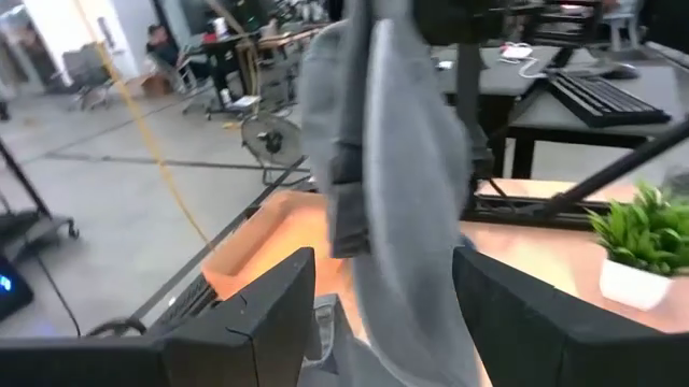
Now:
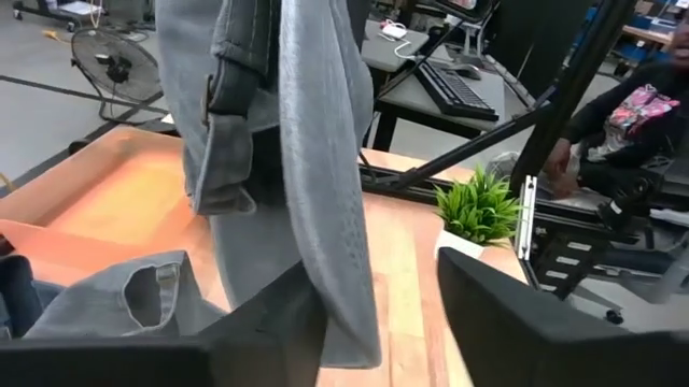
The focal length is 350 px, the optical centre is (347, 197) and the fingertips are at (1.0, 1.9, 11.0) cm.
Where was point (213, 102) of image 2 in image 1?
[337, 177]
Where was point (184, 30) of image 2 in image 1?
[316, 123]
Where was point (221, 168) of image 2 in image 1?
[345, 224]
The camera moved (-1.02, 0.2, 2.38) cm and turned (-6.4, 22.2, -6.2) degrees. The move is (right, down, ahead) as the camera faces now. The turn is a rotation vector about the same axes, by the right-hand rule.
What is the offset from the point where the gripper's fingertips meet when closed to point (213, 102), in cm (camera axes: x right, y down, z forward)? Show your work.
Same point in image 1: (337, 177)
Lens distortion: small
Without the rotation = (337, 177) rotated by (6.4, -22.2, 6.2) degrees = (196, 124)
Disparity in y = 124 - 102 = 22 px
Pixels from centre = 124 - 197 = -73 px
Depth = (focal length * move down - pixels from centre * move ahead) / disparity = (350 * 0.2 - (-73) * 2.38) / 22 = (70 - (-173.74)) / 22 = 243.74 / 22 = 11.1 cm
Right of the camera = (x - centre x) * depth / focal length = (213 - 347) * 11.1 / 350 = -4.2 cm
Down from the camera = (y - centre y) * depth / focal length = (102 - 197) * 11.1 / 350 = -3.0 cm
From the fingertips = (right, down, depth) - fingertips = (-4.2, -3.0, 11.1) - (1.0, 1.9, 11.0) = (-5.2, -4.9, 0.1) cm
Would closing now pinch that exact spot? no
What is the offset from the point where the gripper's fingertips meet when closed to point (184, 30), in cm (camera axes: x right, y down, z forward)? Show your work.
Same point in image 1: (316, 123)
Lens distortion: small, but the shift is too small to rely on once the turn is undone
Depth by eye ~ 13.7 cm
Right of the camera = (x - centre x) * depth / focal length = (184 - 347) * 13.7 / 350 = -6.4 cm
Down from the camera = (y - centre y) * depth / focal length = (30 - 197) * 13.7 / 350 = -6.5 cm
From the fingertips = (right, down, depth) - fingertips = (-6.4, -6.5, 13.7) - (1.0, 1.9, 11.0) = (-7.4, -8.4, 2.7) cm
Would closing now pinch that exact spot? no
